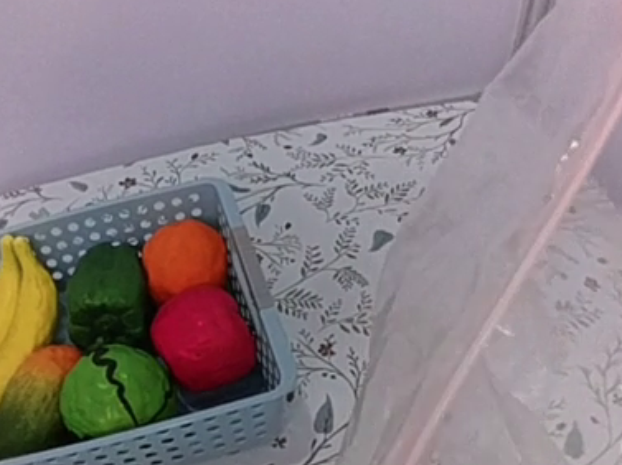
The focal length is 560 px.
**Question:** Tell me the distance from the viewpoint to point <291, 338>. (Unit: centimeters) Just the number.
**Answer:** 44.5

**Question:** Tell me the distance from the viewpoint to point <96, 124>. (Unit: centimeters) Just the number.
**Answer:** 57.7

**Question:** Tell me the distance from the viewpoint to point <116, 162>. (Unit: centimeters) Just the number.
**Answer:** 61.6

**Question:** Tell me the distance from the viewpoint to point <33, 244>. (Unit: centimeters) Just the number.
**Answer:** 42.9

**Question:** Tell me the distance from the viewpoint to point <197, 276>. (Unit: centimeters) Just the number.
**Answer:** 41.3

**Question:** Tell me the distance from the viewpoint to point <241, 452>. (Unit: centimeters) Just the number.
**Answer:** 37.6

